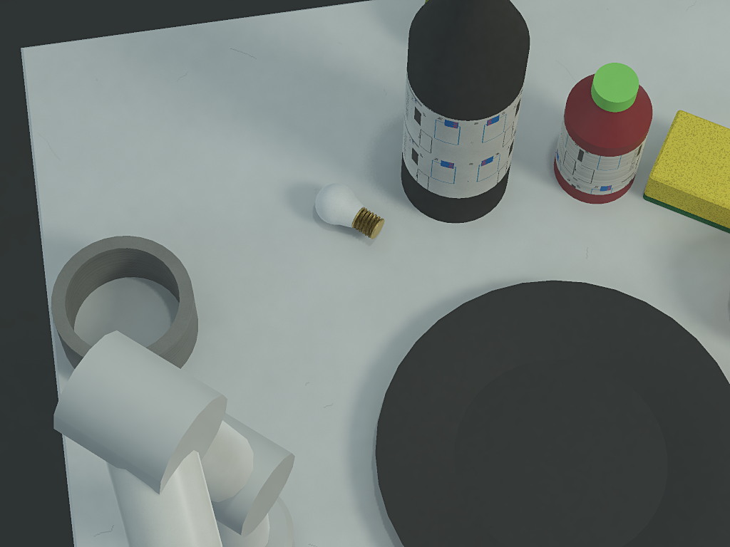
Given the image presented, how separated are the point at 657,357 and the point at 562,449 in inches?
3.60

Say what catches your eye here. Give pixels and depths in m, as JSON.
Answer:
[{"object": "plate", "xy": [557, 426], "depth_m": 1.306}, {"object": "bulb", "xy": [346, 210], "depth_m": 1.349}]

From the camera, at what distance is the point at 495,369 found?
1.32 meters

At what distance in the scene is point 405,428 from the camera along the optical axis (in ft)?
4.25

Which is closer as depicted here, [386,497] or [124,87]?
[386,497]

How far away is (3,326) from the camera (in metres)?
2.27

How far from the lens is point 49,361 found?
2.25 m

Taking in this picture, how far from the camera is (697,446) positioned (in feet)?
4.25

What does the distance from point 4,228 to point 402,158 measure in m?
1.07

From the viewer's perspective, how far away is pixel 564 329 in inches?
52.31

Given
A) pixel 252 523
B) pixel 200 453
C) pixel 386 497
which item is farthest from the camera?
pixel 386 497

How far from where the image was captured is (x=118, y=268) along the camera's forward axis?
133.8 cm

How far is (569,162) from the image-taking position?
1.35 metres

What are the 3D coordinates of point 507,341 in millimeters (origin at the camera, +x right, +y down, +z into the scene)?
(97, 46, 1325)

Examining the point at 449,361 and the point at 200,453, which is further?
the point at 449,361

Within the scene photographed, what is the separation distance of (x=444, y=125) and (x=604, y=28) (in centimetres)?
24.6

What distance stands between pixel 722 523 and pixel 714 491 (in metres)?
0.02

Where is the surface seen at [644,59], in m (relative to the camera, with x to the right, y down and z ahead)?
(0.204, -0.157, 1.428)
